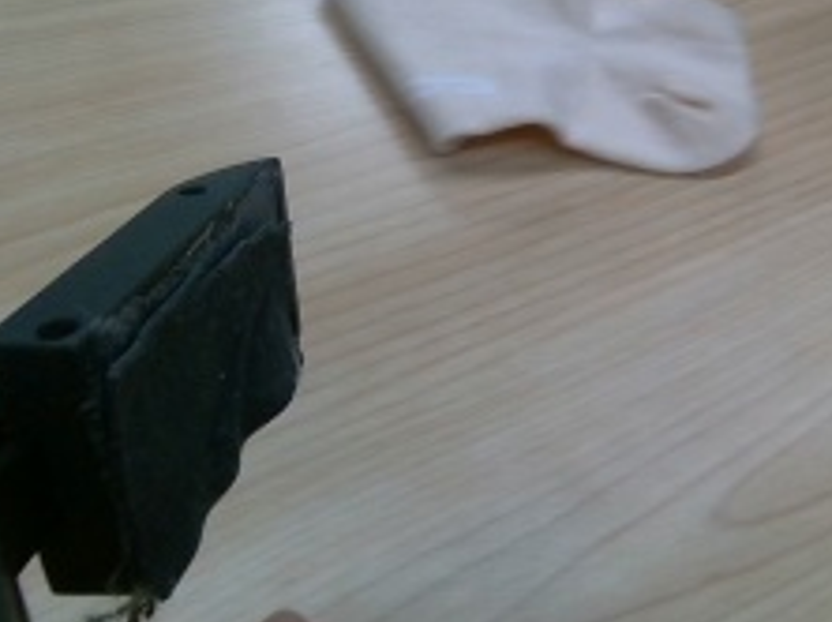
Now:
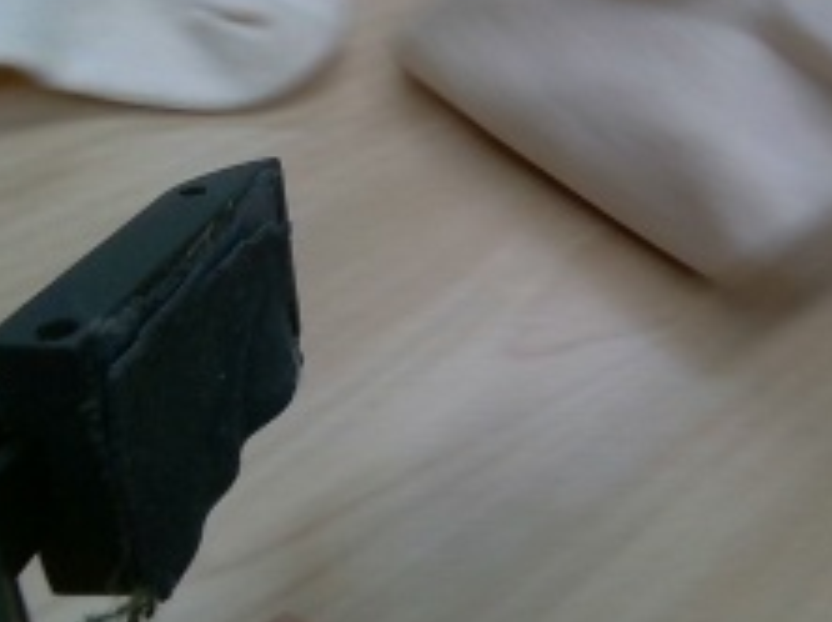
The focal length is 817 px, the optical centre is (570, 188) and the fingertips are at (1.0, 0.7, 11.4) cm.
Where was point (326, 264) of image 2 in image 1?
[777, 305]
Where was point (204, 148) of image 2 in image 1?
[668, 201]
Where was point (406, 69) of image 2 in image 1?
[815, 152]
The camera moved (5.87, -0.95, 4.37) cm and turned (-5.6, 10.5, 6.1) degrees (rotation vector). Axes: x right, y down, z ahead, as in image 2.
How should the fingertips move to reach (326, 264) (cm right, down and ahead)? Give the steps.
In image 1: (777, 305)
Lens distortion: small
Without the rotation = (777, 305) rotated by (5.6, -10.5, -6.1) degrees = (629, 208)
Disparity in x = 629 − 326 = 303 px
Pixels from centre = 629 − 570 = 59 px
Depth = (focal length × move right − pixels from centre × move ahead) ÷ disparity = (817 × 5.87 − 59 × 4.37) ÷ 303 = (4795.79 − 257.83) ÷ 303 = 4537.96 ÷ 303 = 15.0 cm
Right of the camera = (x − centre x) × depth ÷ focal length = (326 − 570) × 15.0 ÷ 817 = -4.5 cm
Down from the camera = (y − centre y) × depth ÷ focal length = (264 − 188) × 15.0 ÷ 817 = 1.4 cm
Offset = (right, down, depth) − fingertips = (-4.5, 1.4, 15.0) − (1.0, 0.7, 11.4) = (-5.5, 0.7, 3.6) cm
Between the fingers? no
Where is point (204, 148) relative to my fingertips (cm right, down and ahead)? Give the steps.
In image 1: (668, 201)
Lens distortion: small
Without the rotation = (668, 201) rotated by (5.6, -10.5, -6.1) degrees = (515, 119)
Disparity in x = 515 − 204 = 311 px
Pixels from centre = 515 − 570 = -55 px
Depth = (focal length × move right − pixels from centre × move ahead) ÷ disparity = (817 × 5.87 − (-55) × 4.37) ÷ 311 = (4795.79 − (-240.35)) ÷ 311 = 5036.14 ÷ 311 = 16.2 cm
Right of the camera = (x − centre x) × depth ÷ focal length = (204 − 570) × 16.2 ÷ 817 = -7.3 cm
Down from the camera = (y − centre y) × depth ÷ focal length = (148 − 188) × 16.2 ÷ 817 = -0.8 cm
Offset = (right, down, depth) − fingertips = (-7.3, -0.8, 16.2) − (1.0, 0.7, 11.4) = (-8.3, -1.5, 4.8) cm
Between the fingers? no
